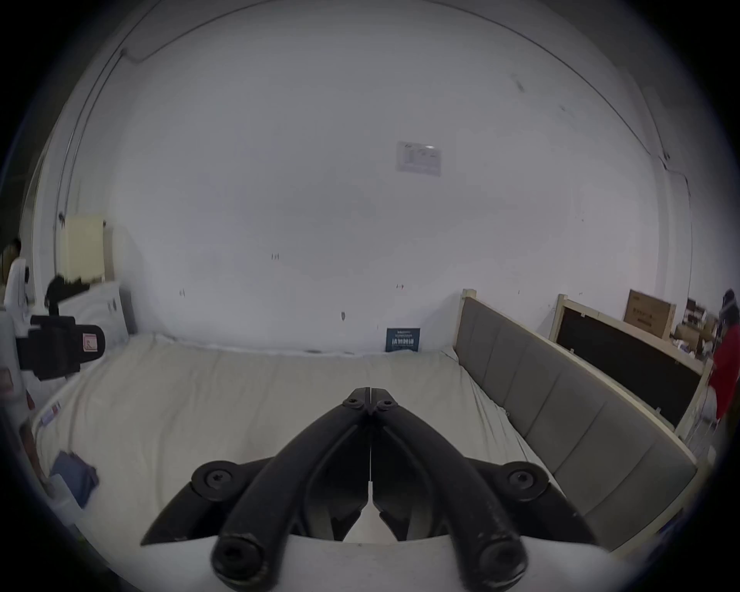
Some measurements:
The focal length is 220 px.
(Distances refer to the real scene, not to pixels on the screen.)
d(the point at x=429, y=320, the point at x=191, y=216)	55.6 inches
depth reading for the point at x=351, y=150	34.7 inches
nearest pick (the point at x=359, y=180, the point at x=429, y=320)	the point at x=359, y=180
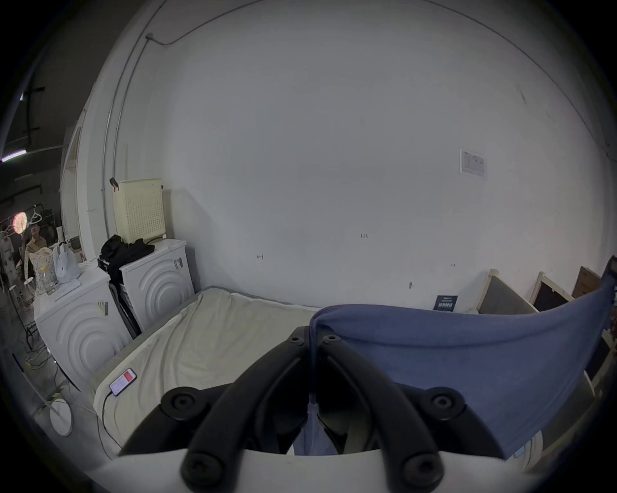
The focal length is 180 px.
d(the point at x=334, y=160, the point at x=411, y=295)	37.0 inches
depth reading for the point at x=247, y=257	47.4 inches
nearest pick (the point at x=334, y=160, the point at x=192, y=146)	the point at x=334, y=160
